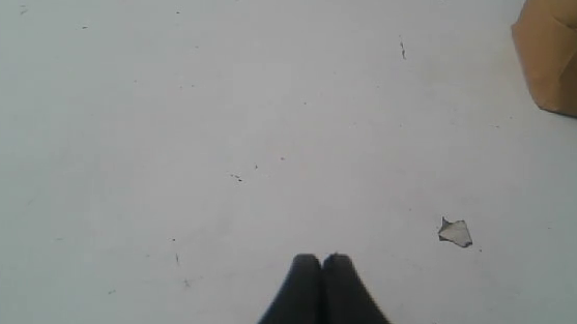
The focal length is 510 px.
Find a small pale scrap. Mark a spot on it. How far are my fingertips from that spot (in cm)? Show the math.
Where the fingertips would meet: pixel (321, 291), depth: about 12.0 cm
Small pale scrap: pixel (455, 233), depth: about 30.8 cm
Ahead = object depth - fingertip depth = 30.8 - 12.0 = 18.8 cm
Right of the fingertips: about 8.3 cm
Down from the fingertips: about 1.5 cm
Distance = sqrt(ahead^2 + right^2 + down^2) = sqrt(18.8^2 + 8.3^2 + 1.5^2) = 20.6 cm
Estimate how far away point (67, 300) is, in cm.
24.0
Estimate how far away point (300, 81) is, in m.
0.401
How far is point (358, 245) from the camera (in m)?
0.290
